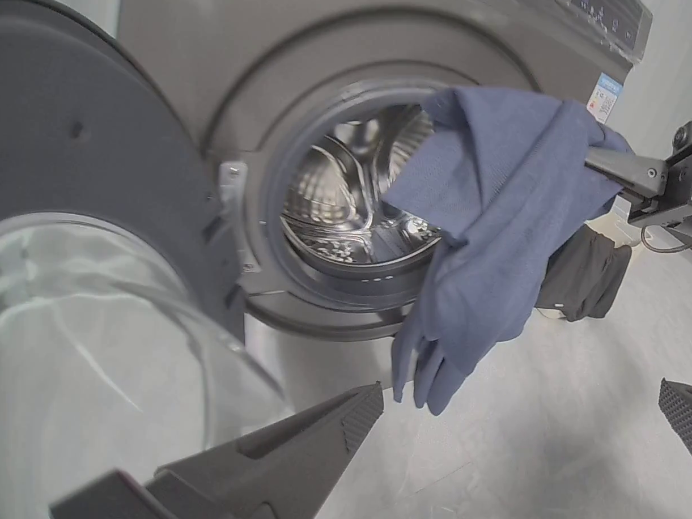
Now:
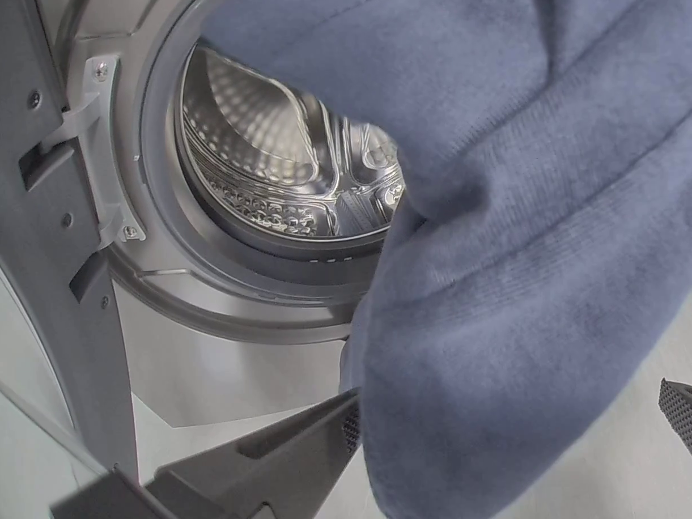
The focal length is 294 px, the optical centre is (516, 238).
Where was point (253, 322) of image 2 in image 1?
[324, 326]
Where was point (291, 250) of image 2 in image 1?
[349, 273]
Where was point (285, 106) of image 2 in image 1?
[327, 165]
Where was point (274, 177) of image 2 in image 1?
[318, 219]
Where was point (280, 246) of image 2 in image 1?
[342, 271]
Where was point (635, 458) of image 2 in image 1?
[640, 438]
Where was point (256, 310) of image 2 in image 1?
[328, 317]
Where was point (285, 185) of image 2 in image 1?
[327, 225]
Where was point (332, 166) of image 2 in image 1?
[366, 207]
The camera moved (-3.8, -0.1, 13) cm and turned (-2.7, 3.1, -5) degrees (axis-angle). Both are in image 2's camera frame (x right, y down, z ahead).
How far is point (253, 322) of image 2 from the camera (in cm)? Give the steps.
In image 1: (324, 326)
Lens distortion: too large to triangulate
Depth ≈ 22.7 cm
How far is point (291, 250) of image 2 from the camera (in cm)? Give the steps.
In image 1: (349, 273)
Lens distortion: too large to triangulate
Depth ≈ 27.2 cm
